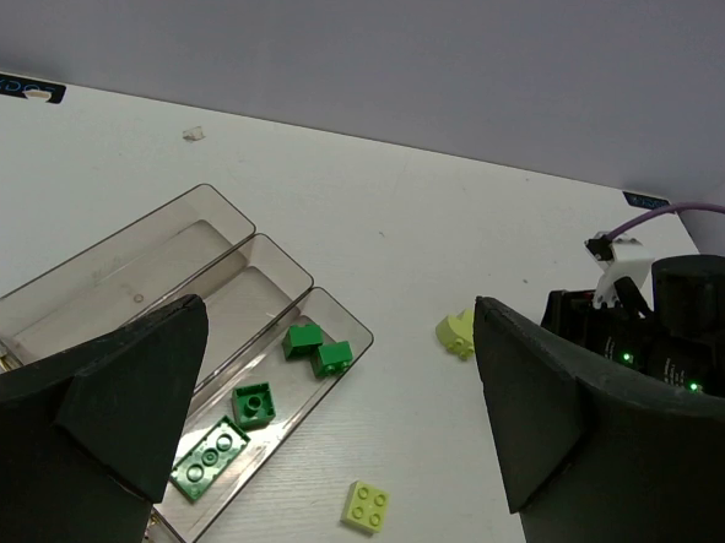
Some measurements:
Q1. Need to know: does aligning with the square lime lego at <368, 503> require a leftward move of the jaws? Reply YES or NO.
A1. NO.

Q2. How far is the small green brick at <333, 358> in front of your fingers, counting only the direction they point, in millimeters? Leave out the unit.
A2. 130

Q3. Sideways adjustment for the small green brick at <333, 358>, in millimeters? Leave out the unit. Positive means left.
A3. +17

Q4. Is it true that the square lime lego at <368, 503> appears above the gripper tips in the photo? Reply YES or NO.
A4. NO.

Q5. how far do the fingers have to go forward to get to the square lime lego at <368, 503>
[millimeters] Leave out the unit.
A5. 13

